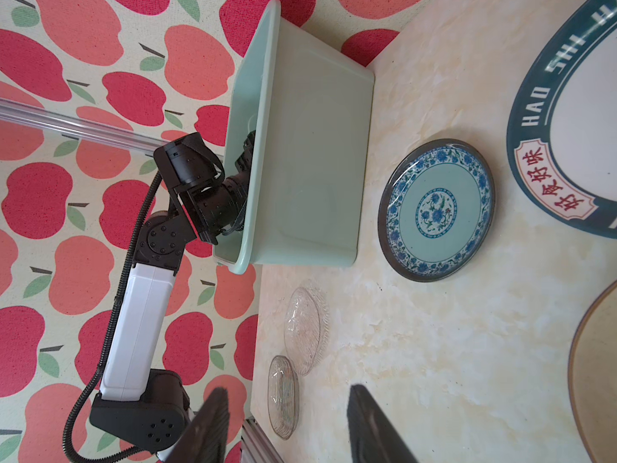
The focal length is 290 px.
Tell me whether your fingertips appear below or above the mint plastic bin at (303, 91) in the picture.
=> In the picture, the fingertips are below the mint plastic bin at (303, 91).
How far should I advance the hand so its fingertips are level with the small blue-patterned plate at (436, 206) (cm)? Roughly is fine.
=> 24 cm along the approach axis.
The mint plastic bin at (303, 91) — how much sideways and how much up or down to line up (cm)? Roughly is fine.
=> Move 3 cm right and 8 cm up.
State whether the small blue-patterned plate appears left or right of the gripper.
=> Confirmed: right.
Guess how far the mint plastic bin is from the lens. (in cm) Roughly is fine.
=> The depth is 40 cm.
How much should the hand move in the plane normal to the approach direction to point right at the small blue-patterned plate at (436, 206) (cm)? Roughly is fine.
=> Move 18 cm right and 3 cm down.
